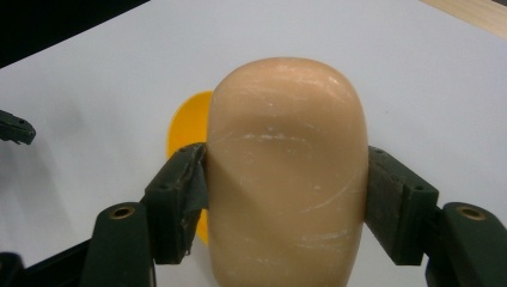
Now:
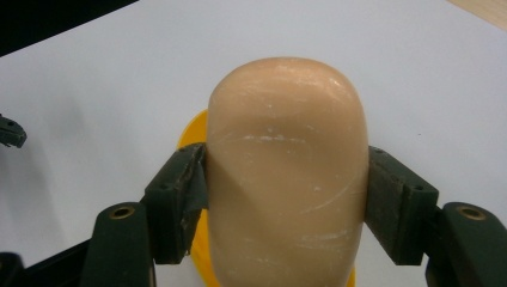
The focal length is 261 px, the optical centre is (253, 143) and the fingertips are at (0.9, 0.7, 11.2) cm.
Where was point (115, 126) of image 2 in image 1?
[113, 123]
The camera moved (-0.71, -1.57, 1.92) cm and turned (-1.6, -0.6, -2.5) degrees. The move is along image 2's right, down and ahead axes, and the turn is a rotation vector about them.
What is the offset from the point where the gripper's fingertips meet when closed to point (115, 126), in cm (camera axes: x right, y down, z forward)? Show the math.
Same point in image 1: (113, 123)
Lens distortion: small
With the camera's turn undone = (113, 123) rotated by (1.6, 0.6, 2.5) degrees = (117, 110)
Shift in y = 110 − 126 = -16 px
Pixels from centre = 110 − 143 = -33 px
Depth = (focal length × move down − pixels from centre × move ahead) / shift = (261 × (-1.57) − (-33) × 1.92) / (-16) = (-409.77 − (-63.36)) / (-16) = -346.41 / (-16) = 21.7 cm
Right of the camera = (x − centre x) × depth / focal length = (115 − 253) × 21.7 / 261 = -11.5 cm
Down from the camera = (y − centre y) × depth / focal length = (126 − 143) × 21.7 / 261 = -1.4 cm
Offset = (right, down, depth) − fingertips = (-11.5, -1.4, 21.7) − (0.9, 0.7, 11.2) = (-12.4, -2.1, 10.5) cm
Between the fingers? no
